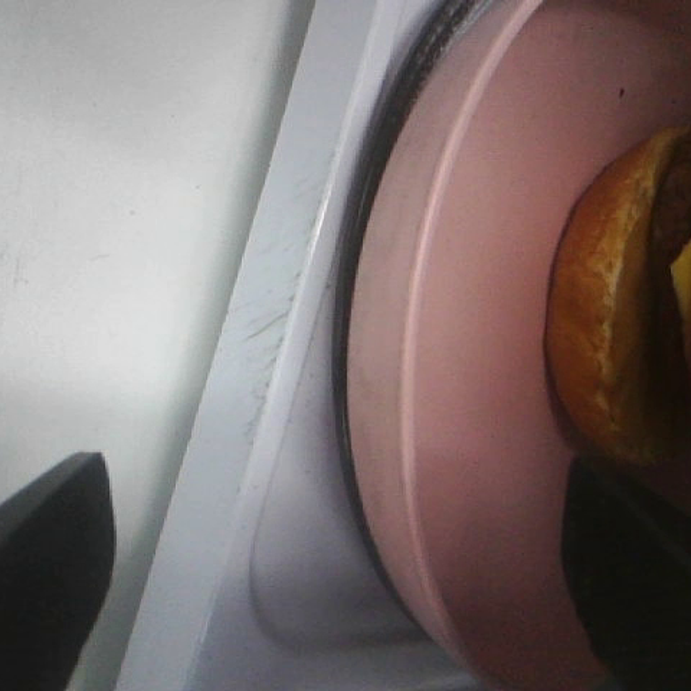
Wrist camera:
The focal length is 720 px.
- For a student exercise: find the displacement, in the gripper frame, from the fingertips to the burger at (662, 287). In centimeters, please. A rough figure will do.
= 9 to the right, then 1 up, then 9 forward
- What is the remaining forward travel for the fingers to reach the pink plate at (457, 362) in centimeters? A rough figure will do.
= 8
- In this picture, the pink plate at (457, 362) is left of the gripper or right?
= right
